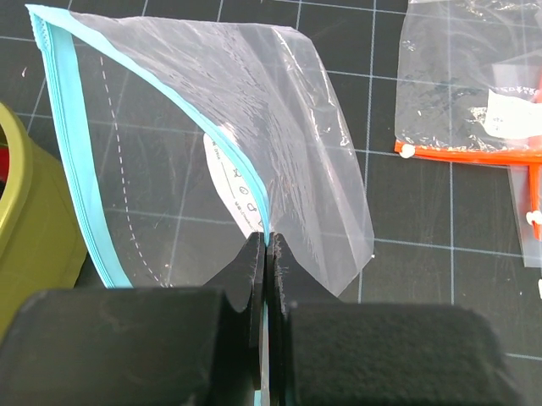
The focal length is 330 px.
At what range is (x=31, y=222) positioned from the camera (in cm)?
29.4

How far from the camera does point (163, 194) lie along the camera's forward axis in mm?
396

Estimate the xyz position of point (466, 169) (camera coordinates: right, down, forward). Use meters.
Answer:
(0.238, -0.040, 0.404)

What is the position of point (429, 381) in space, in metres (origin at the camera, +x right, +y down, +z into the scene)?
(0.014, 0.016, 0.029)

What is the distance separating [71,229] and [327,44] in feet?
1.28

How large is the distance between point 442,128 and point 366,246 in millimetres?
180

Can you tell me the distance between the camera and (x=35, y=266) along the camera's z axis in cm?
31.0

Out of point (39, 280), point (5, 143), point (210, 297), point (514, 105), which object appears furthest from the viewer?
point (514, 105)

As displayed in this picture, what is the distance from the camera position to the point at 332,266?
1.239 ft

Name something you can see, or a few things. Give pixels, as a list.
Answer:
- zip-top bag (255, 111)

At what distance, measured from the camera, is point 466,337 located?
0.03 metres

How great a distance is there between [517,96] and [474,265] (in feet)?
0.75

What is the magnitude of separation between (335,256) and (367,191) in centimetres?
8.6

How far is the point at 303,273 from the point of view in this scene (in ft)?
0.32

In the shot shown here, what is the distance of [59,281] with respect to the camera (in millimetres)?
353

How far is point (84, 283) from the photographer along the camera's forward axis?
1.205ft

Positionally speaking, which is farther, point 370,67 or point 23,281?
point 370,67

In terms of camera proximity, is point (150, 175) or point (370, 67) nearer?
point (150, 175)
